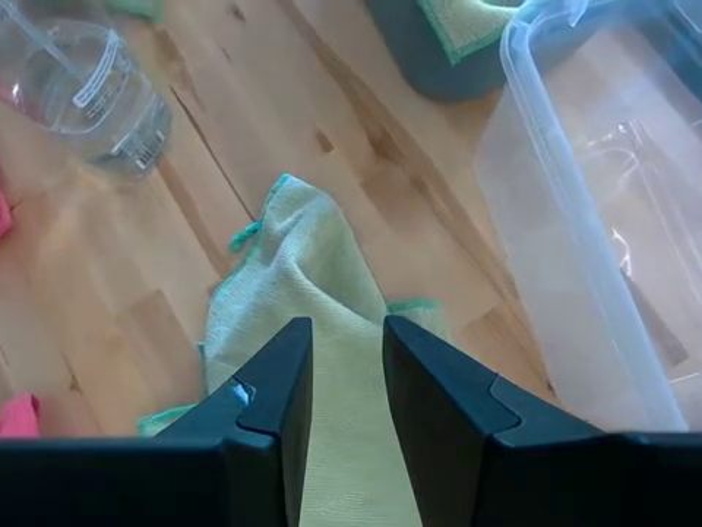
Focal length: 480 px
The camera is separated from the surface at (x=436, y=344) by 0.092 metres.
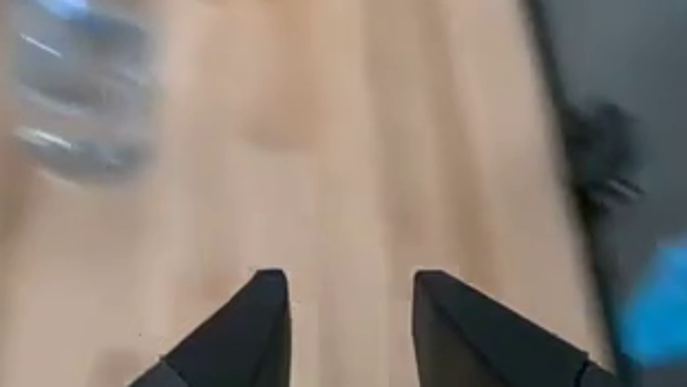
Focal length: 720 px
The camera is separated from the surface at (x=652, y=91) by 1.777 metres.
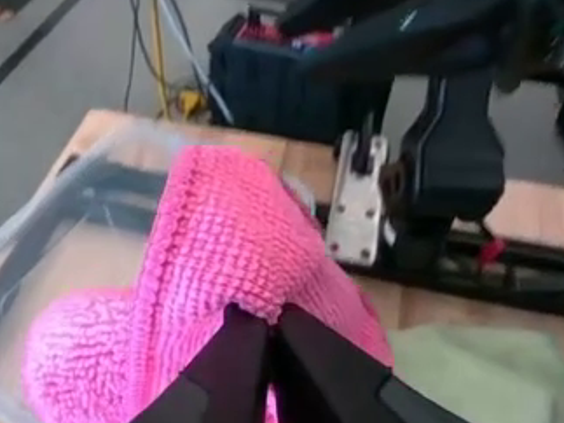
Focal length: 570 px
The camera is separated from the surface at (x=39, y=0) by 2.576 metres.
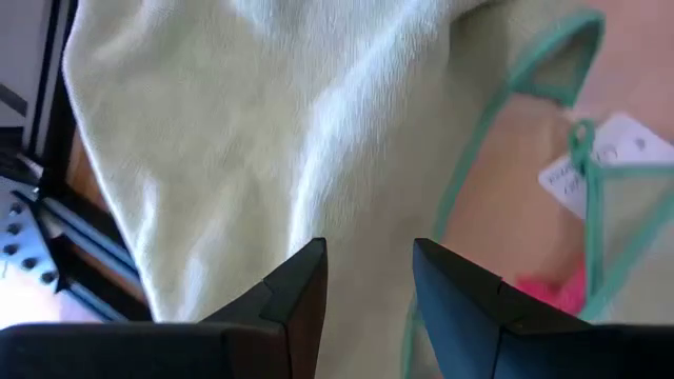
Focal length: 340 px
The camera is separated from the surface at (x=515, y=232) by 0.183 metres.
